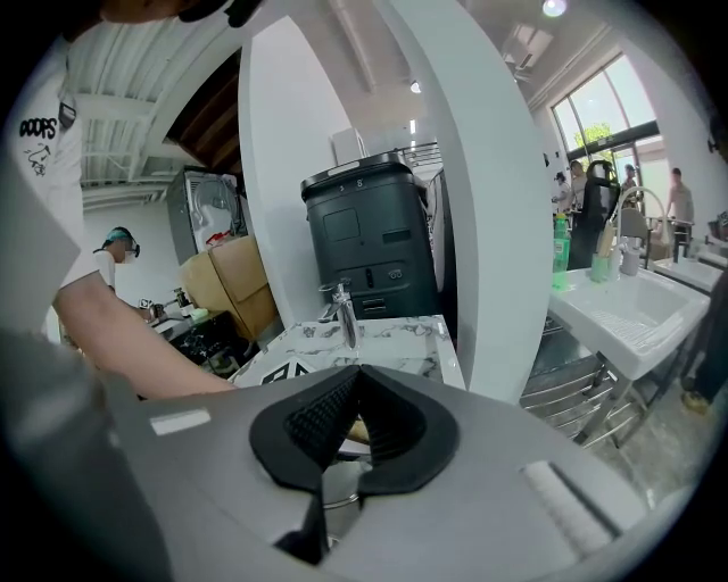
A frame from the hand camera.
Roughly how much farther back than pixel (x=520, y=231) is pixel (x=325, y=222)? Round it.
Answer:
About 43 centimeters
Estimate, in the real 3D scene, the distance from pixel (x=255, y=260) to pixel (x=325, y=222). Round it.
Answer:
About 39 centimeters
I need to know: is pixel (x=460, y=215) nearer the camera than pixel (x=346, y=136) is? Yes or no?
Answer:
Yes
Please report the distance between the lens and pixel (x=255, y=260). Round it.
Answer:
About 75 centimeters
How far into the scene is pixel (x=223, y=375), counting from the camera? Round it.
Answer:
About 93 centimeters
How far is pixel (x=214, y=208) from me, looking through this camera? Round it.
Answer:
About 113 centimeters
